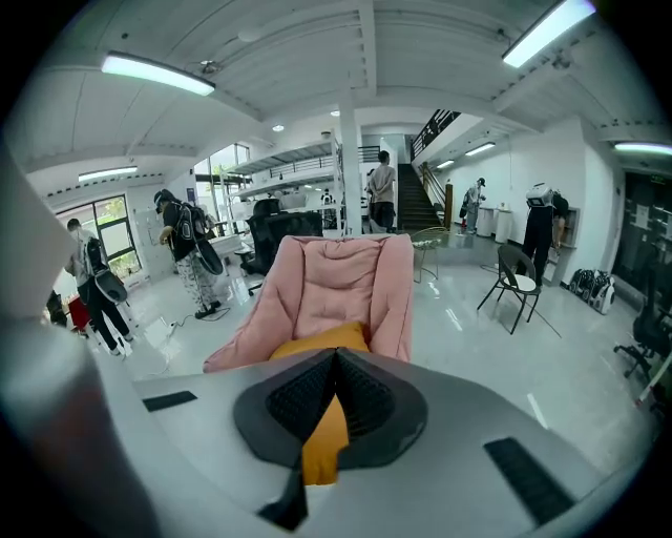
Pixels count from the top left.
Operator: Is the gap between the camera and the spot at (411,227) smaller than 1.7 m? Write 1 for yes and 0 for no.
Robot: 0
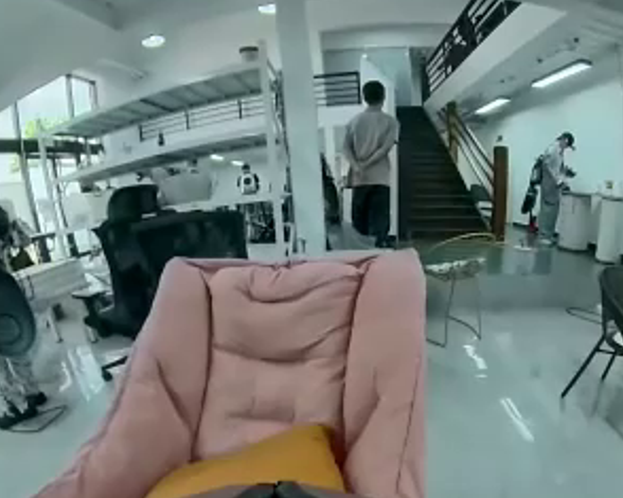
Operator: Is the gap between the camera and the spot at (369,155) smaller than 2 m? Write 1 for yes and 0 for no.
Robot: 0
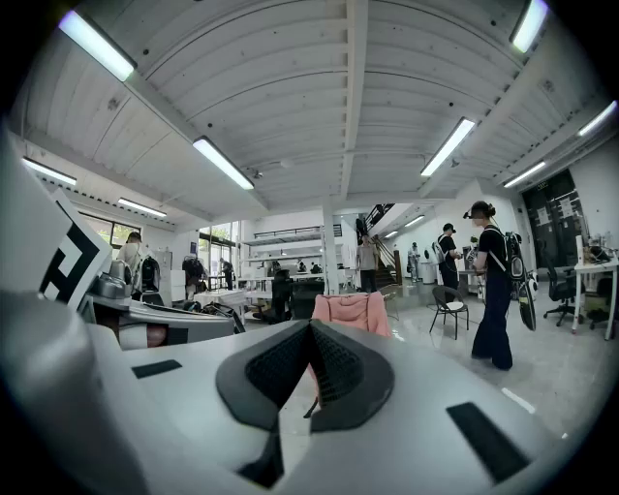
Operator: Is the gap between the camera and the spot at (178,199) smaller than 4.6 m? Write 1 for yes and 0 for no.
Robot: 1
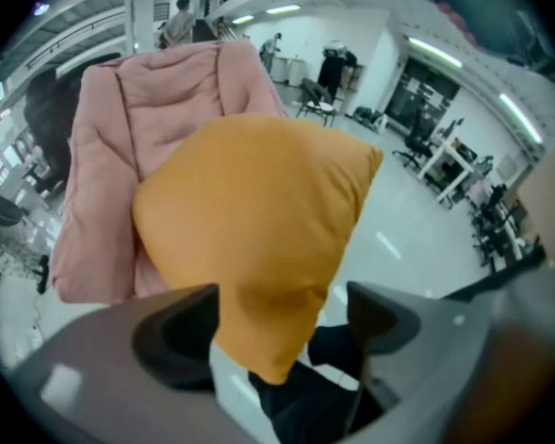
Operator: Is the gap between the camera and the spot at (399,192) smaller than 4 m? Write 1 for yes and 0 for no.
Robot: 1
